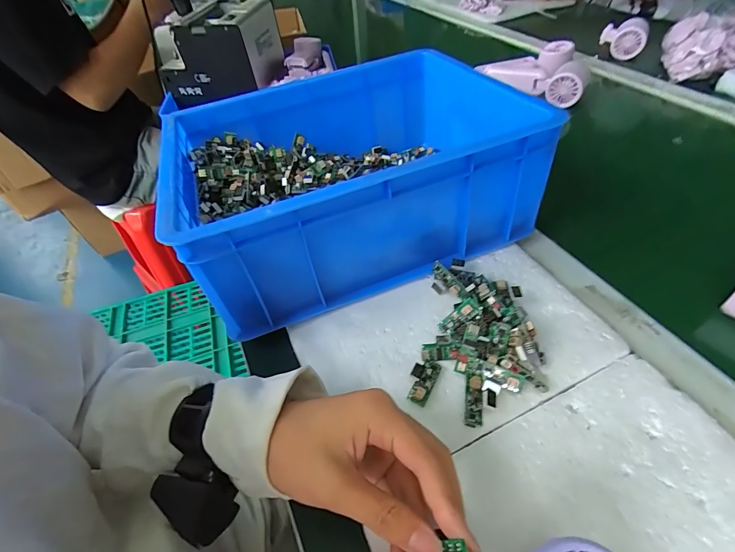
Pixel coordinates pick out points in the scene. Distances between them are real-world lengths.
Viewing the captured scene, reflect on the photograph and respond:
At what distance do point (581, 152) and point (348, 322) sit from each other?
0.88 meters

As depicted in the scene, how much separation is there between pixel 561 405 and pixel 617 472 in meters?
0.05

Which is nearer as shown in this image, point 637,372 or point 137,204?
point 637,372

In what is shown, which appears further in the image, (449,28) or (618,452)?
(449,28)

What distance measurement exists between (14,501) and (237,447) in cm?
11.6

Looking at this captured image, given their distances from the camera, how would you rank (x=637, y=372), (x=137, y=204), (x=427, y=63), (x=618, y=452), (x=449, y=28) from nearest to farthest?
(x=618, y=452) < (x=637, y=372) < (x=427, y=63) < (x=137, y=204) < (x=449, y=28)

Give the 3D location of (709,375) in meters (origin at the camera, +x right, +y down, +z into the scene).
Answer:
(0.276, 0.080, 0.300)

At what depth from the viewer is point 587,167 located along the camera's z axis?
94.0cm

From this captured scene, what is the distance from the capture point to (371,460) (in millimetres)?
233

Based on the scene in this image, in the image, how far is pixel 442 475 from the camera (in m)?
0.20

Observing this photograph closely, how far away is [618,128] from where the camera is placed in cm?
86.6

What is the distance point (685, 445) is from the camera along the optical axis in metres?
0.25

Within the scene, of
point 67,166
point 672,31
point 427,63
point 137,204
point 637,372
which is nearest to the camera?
point 637,372

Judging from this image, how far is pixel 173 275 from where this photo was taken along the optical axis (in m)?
1.09

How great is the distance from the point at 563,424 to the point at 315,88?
42.7 cm

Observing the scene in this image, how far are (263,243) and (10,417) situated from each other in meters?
0.18

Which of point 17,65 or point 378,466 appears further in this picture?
point 17,65

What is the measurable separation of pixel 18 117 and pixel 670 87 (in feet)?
3.98

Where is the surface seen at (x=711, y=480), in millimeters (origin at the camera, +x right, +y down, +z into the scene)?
(220, 131, 237)

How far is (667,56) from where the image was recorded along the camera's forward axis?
0.64 metres

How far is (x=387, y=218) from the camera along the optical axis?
31.3 centimetres

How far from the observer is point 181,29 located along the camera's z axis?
560mm

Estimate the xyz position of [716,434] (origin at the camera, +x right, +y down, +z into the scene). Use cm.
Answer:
(23.9, 10.8, 25.4)
